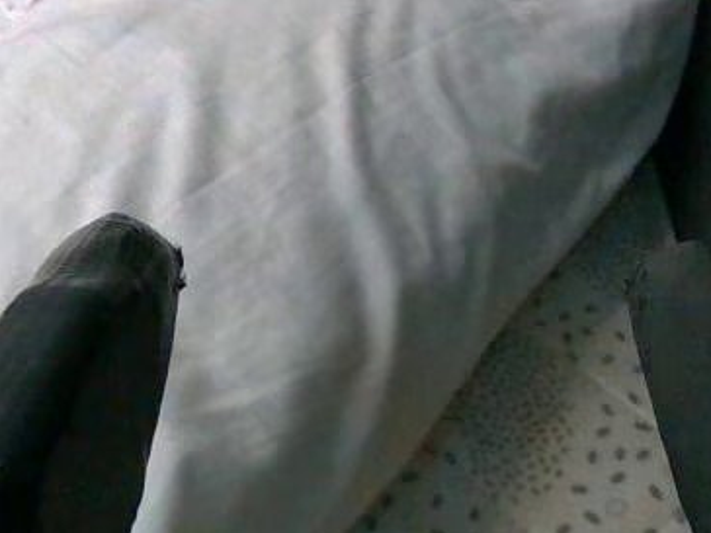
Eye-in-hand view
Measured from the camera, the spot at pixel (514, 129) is 0.393 metres away.
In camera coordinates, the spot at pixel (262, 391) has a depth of 0.289 metres.
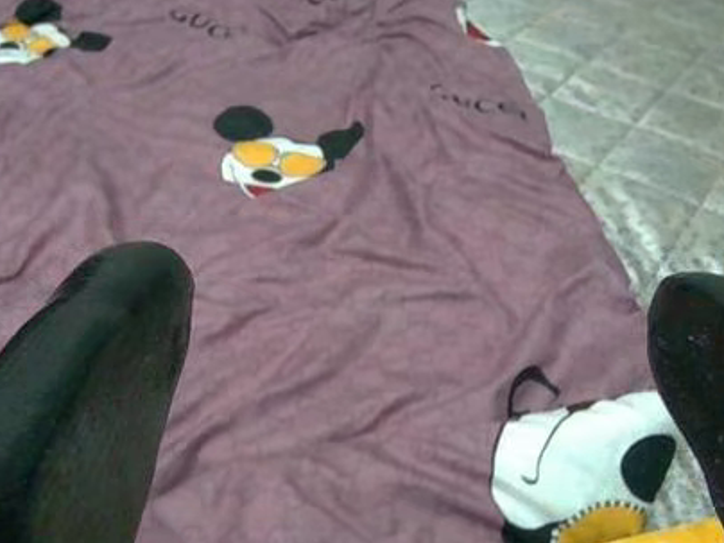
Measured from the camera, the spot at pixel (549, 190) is 0.612 metres away.
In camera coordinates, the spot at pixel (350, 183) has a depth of 0.601 metres.
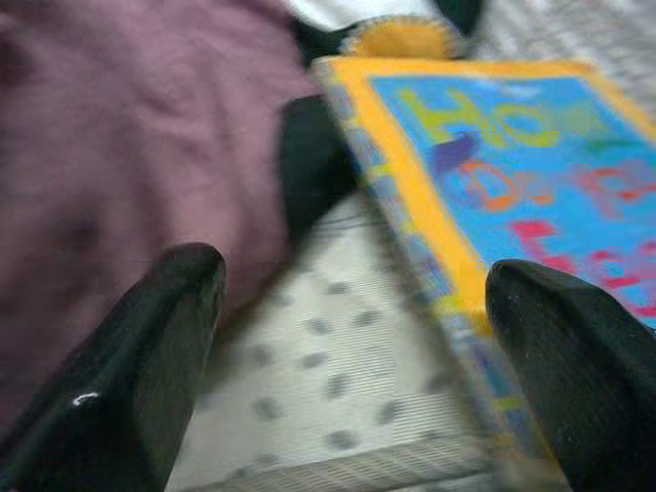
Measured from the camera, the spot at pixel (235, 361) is 0.131 metres away.
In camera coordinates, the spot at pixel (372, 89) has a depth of 0.182 metres.
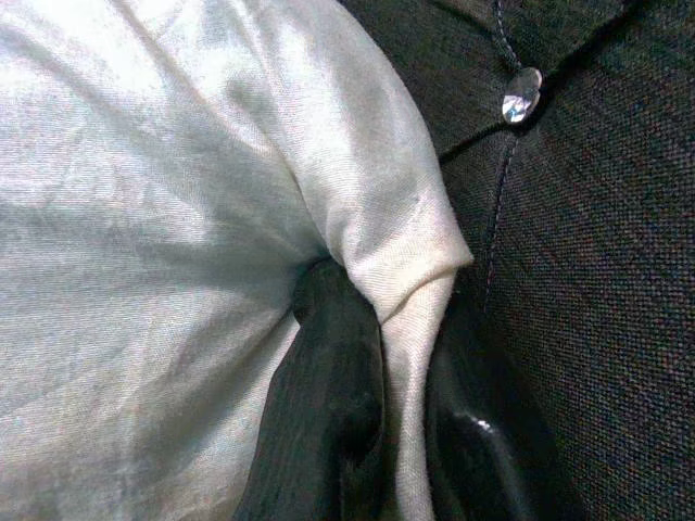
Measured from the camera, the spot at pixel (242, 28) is 0.083 metres away.
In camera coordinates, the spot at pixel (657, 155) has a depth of 0.091 metres.
